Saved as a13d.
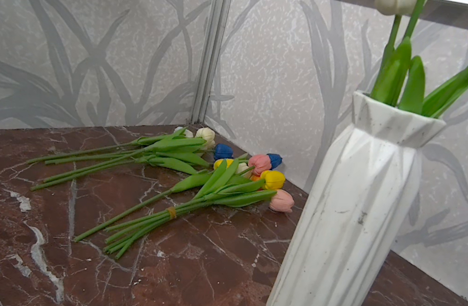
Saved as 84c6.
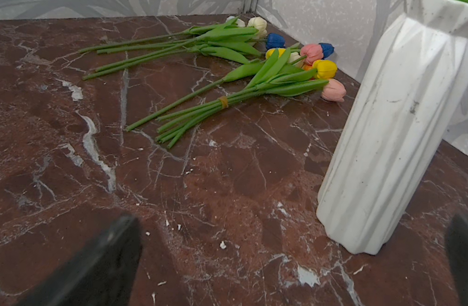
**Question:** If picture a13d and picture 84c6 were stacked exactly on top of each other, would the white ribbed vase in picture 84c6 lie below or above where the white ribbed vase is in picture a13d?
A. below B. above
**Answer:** B

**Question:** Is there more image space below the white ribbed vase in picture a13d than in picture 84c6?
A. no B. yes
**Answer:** A

